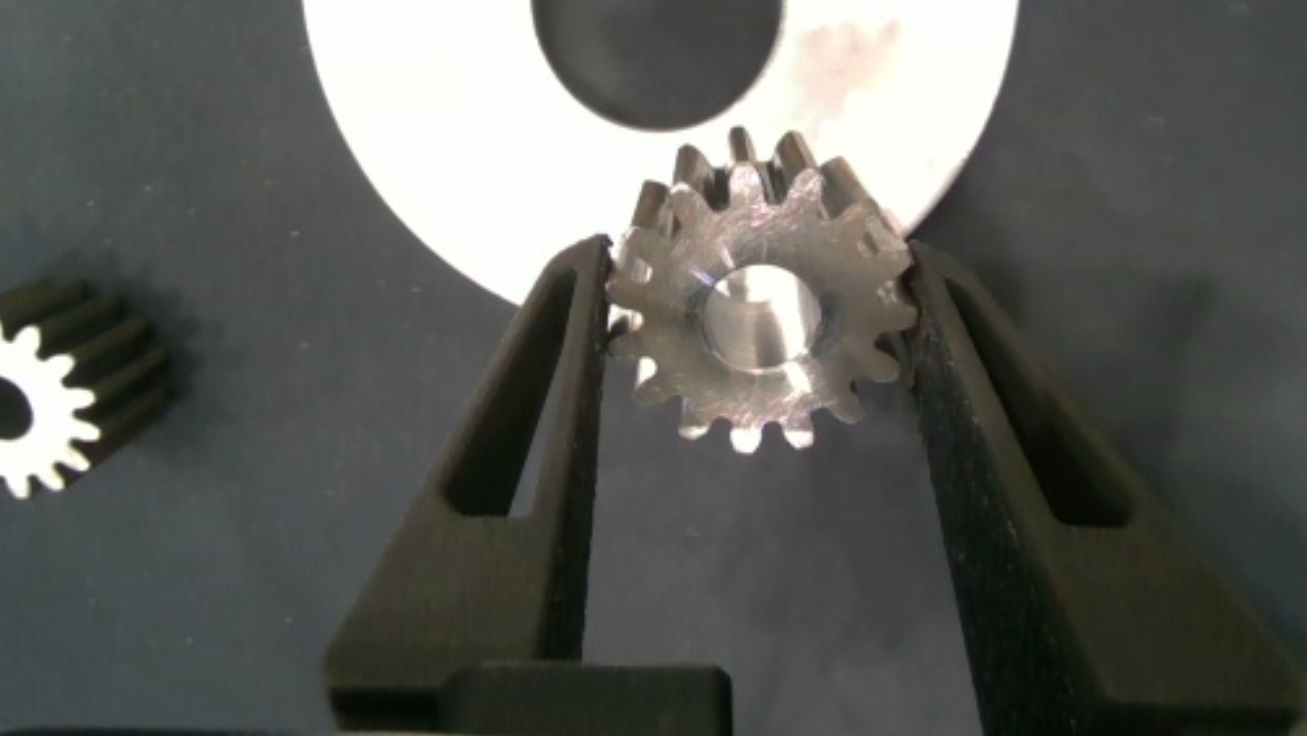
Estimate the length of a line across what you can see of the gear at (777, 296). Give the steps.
Physical size: about 3.7 cm
Edge pixels: (621, 247), (889, 332)
Apparent size = sqrt((889 - 621)^2 + (332 - 247)^2) = 281 px
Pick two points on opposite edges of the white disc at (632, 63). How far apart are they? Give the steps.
Physical size: about 13.7 cm
Edge pixels: (318, 63), (1004, 63)
Apparent size = 1004 - 318 = 686 px
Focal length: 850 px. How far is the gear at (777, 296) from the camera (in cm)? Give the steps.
Distance from the camera = focal length * physical size / apparent size = 850 * 3.7 / 281 = 11.2 cm
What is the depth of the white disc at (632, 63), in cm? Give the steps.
Distance from the camera = focal length * physical size / apparent size = 850 * 13.7 / 686 = 17.0 cm
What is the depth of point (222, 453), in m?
0.20
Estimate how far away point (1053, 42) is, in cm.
17.1
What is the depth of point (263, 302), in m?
0.19
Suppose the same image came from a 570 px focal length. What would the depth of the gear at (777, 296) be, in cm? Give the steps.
Distance from the camera = focal length * physical size / apparent size = 570 * 3.7 / 281 = 7.5 cm
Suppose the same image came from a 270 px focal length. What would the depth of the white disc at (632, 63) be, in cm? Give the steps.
Distance from the camera = focal length * physical size / apparent size = 270 * 13.7 / 686 = 5.4 cm
